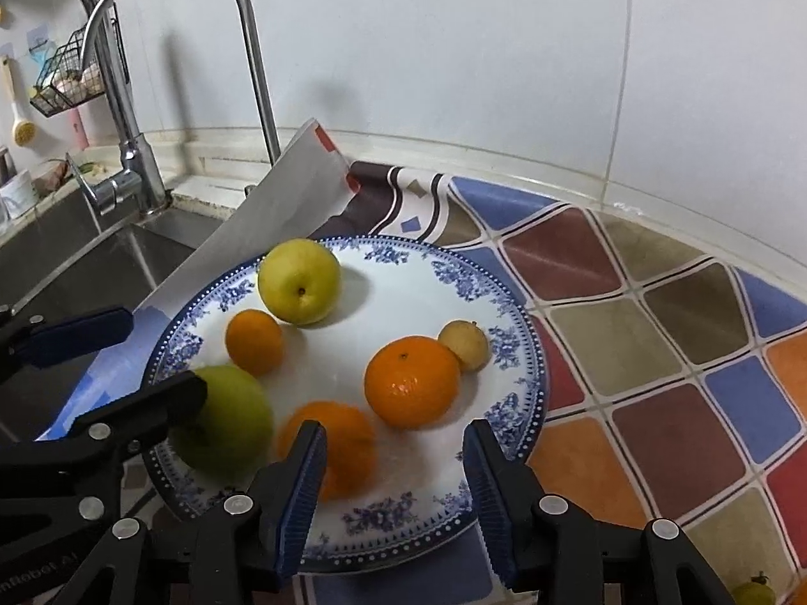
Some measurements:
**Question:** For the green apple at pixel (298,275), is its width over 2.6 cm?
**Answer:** yes

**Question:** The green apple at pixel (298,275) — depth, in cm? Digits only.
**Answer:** 20.4

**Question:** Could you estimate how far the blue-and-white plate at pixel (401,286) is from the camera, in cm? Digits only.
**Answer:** 24.5

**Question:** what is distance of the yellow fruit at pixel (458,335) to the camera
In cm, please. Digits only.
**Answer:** 18.8

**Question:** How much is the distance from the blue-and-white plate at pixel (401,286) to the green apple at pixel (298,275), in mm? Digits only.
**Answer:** 69

